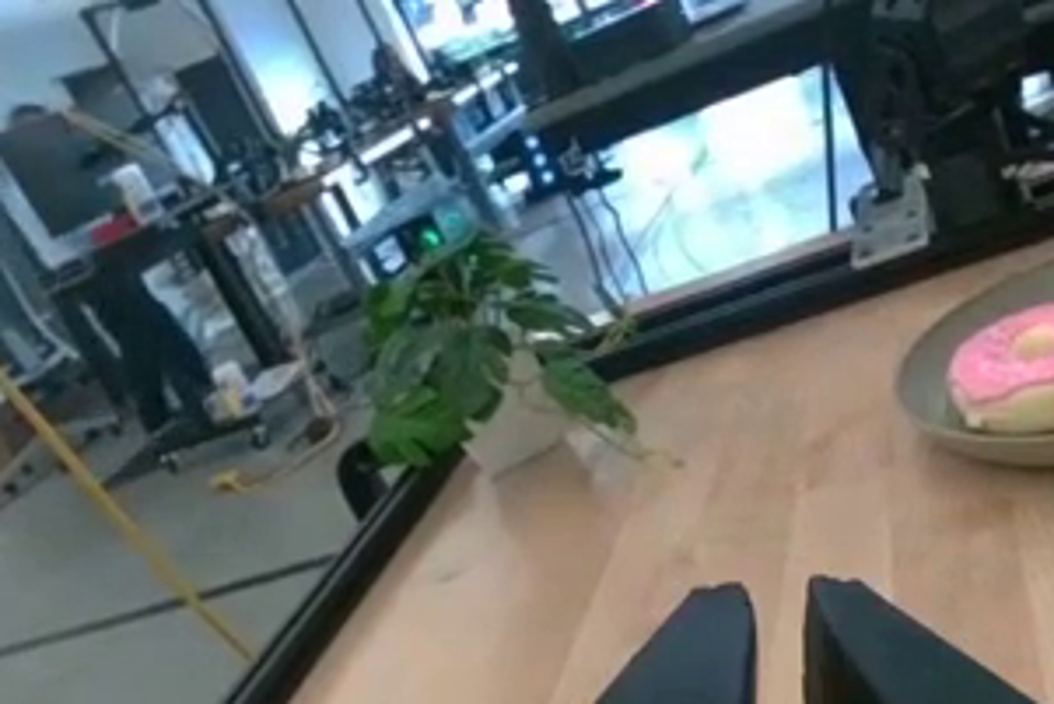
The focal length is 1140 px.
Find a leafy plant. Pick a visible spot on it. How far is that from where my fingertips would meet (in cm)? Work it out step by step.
Where the fingertips would meet: at (765, 611), depth ~ 11.0 cm
Leafy plant: at (477, 313), depth ~ 66.2 cm
Forward = object depth - fingertip depth = 66.2 - 11.0 = 55.2 cm
Right of the fingertips ~ -11.6 cm
Down from the fingertips ~ -7.7 cm
Total distance = sqrt(forward**2 + right**2 + down**2) = sqrt(55.2**2 + (-11.6)**2 + (-7.7)**2) = 56.9 cm
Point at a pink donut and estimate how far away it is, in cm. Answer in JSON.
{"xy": [1045, 369], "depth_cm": 45.7}
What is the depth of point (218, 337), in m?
3.935
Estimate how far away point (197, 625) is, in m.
2.762
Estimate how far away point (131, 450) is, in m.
4.203
